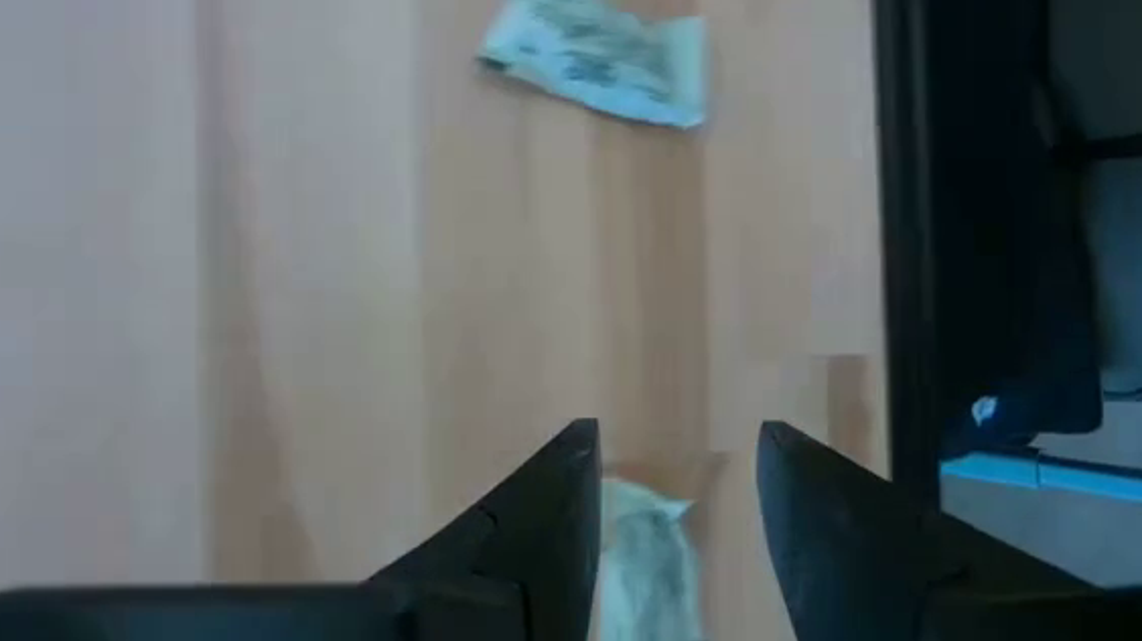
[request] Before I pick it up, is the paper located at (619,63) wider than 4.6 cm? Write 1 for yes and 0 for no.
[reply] 0
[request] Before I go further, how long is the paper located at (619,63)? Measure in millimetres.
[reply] Somewhere around 57 mm.
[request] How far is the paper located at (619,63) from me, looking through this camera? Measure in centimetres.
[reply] Approximately 17.3 cm.
